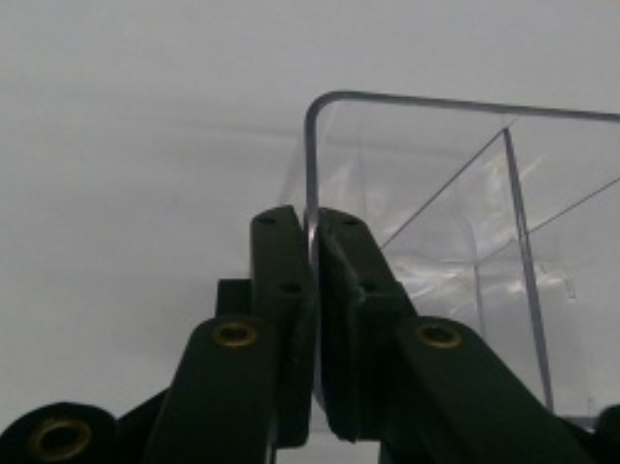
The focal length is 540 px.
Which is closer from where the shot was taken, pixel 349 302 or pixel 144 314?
pixel 349 302

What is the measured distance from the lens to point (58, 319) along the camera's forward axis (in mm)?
171

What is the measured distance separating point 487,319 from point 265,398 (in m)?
0.171

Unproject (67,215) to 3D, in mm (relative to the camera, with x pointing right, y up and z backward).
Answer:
(-85, 6, -182)

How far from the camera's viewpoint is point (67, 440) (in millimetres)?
58

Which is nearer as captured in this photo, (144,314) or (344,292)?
(344,292)

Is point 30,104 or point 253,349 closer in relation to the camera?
point 253,349

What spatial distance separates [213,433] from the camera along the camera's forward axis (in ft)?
0.187

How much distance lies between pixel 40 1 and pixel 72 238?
0.325 ft

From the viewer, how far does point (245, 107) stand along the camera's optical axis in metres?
0.216

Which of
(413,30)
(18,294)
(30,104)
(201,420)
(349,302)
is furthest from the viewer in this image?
(413,30)

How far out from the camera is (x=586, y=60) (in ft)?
0.911

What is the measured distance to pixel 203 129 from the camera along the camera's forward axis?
208 millimetres

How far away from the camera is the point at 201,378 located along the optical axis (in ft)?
0.215

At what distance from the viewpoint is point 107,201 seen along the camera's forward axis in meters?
0.188

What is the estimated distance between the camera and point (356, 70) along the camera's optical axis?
0.237 metres

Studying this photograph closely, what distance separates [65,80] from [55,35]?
0.020 meters

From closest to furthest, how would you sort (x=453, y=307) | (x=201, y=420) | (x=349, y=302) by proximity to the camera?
(x=201, y=420) → (x=349, y=302) → (x=453, y=307)

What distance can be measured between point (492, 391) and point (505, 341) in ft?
0.528

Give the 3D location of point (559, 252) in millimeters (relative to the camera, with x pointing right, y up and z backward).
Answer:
(104, -9, -234)

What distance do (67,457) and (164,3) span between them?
20.8 cm

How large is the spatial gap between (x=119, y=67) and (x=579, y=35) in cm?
22.5

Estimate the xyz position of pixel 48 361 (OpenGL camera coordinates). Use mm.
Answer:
(-85, -42, -166)
